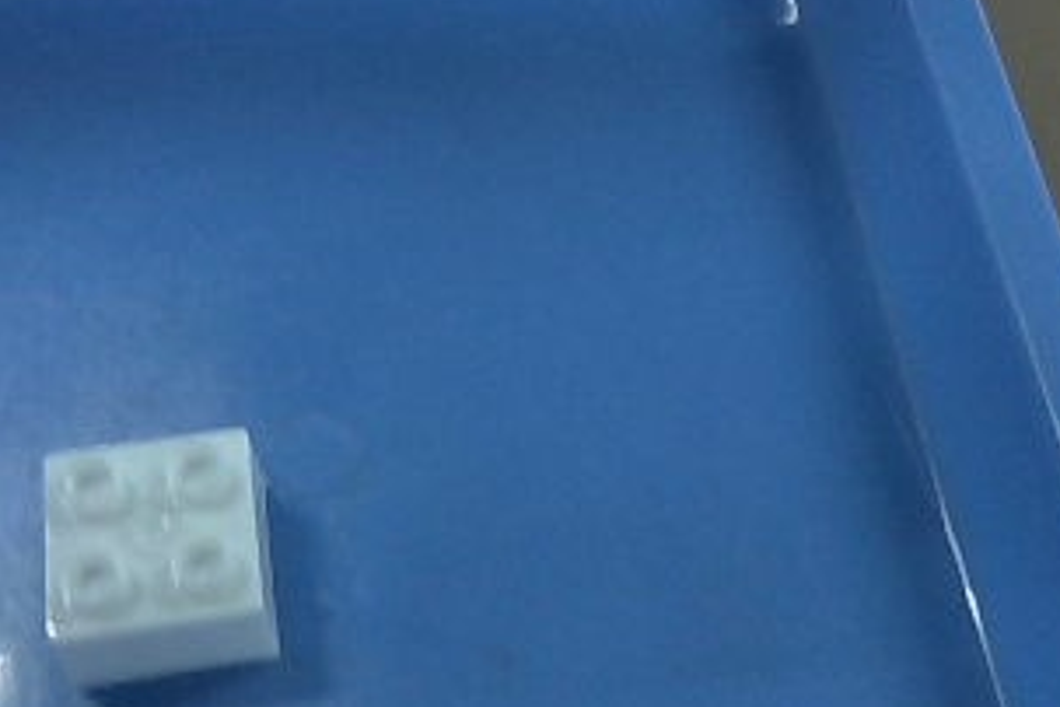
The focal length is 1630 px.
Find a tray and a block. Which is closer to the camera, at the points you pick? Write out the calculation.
Tray: pixel (530, 141), depth ≈ 32.3 cm
Block: pixel (155, 526), depth ≈ 25.4 cm
Comparison: 25.4 < 32.3
Closer: block
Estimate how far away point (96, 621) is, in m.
0.245
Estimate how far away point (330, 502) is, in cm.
28.0
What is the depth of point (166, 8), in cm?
33.2
